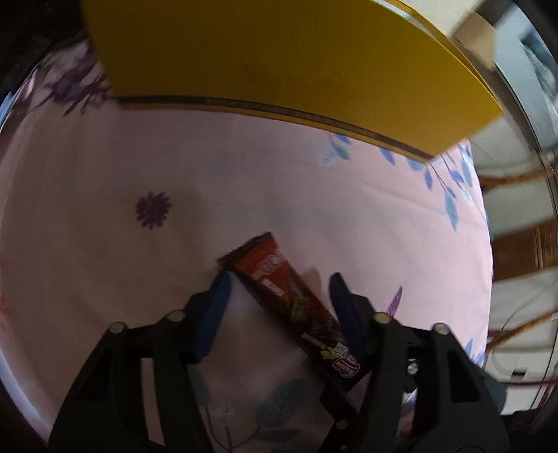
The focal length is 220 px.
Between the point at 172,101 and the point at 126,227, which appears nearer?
the point at 126,227

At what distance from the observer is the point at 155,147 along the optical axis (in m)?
0.134

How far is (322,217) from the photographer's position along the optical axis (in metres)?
0.148

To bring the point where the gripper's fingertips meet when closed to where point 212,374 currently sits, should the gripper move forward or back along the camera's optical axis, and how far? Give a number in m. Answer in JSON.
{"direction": "back", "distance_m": 0.025}

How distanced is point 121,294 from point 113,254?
0.089ft

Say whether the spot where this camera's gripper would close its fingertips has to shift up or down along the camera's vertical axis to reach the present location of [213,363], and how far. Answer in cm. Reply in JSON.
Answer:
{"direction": "down", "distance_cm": 5.3}

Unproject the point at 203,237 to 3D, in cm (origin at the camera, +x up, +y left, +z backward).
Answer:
(-0.9, 4.6, -12.7)

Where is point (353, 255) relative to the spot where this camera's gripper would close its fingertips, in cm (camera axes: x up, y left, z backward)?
(1.1, -5.4, -1.5)

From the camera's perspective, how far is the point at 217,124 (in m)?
0.150

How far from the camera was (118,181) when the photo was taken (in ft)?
0.399

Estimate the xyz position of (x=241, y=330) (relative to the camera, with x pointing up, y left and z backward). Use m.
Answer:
(-0.066, 0.023, -0.117)

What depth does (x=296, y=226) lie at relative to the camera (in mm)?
142

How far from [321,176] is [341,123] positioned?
57mm

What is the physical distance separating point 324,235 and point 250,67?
0.416 feet

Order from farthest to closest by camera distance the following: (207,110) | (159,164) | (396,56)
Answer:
(207,110) → (159,164) → (396,56)

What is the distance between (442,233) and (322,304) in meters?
0.154

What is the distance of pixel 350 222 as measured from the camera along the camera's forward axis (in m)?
0.152

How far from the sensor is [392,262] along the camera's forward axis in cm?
15.2

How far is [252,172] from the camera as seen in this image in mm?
145

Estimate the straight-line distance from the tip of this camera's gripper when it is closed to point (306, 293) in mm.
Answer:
20

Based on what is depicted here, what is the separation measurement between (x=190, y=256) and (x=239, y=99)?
0.402 ft

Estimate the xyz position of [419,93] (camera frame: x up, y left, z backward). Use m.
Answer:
(0.098, -0.108, -0.116)

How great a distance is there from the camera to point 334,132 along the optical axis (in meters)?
0.174

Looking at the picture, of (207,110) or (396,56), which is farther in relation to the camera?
(207,110)

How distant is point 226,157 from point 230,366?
140mm

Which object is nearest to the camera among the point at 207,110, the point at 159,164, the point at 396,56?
the point at 396,56
